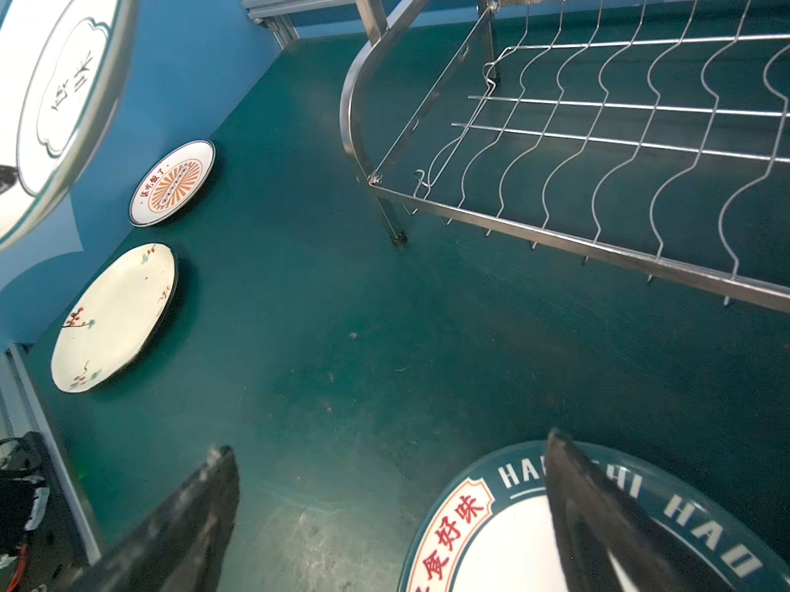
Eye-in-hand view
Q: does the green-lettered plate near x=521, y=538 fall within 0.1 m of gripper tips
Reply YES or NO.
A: NO
